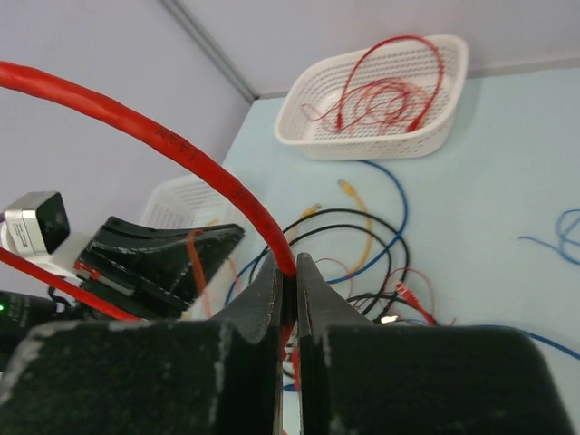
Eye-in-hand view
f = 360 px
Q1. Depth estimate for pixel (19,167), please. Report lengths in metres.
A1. 0.636 metres

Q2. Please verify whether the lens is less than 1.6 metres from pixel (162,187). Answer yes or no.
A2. yes

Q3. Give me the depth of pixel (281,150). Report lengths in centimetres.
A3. 83.1 centimetres

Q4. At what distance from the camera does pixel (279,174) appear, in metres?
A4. 0.798 metres

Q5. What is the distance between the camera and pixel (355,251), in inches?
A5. 24.0 inches

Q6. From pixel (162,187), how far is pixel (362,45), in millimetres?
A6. 542 millimetres

